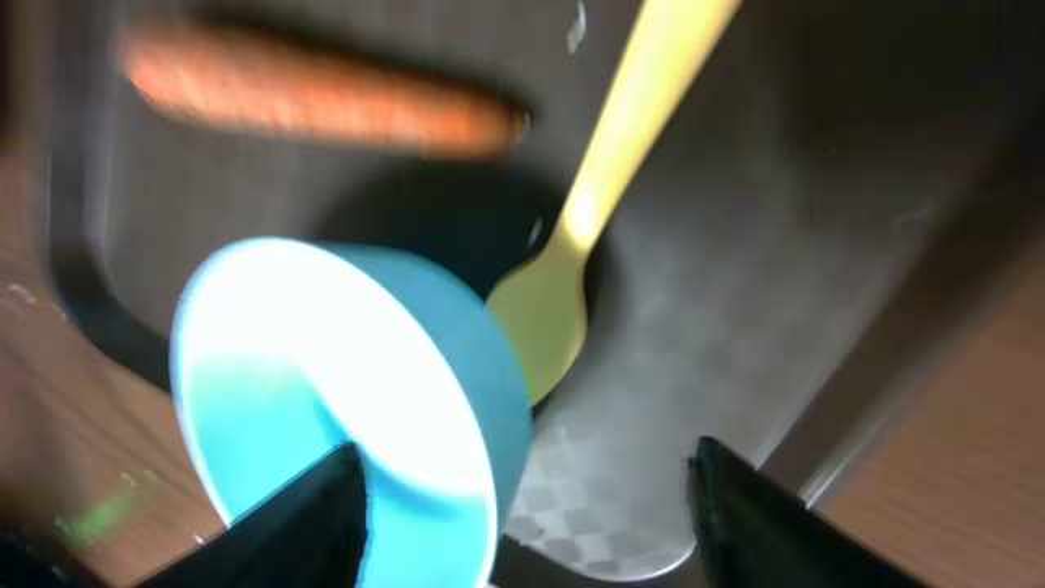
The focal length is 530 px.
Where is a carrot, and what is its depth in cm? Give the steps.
Location: (226, 79)
Opposite edges: (121, 57), (518, 136)
Size in pixels = √((518 − 121)² + (136 − 57)²) = 405 px
Actual size ≈ 13.0 cm
Distance from the camera = focal length × actual size ÷ size in pixels = 530 × 13.0 ÷ 405 = 17.0 cm
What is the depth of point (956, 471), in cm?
15.4
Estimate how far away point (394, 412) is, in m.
0.191
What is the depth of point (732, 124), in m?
0.144
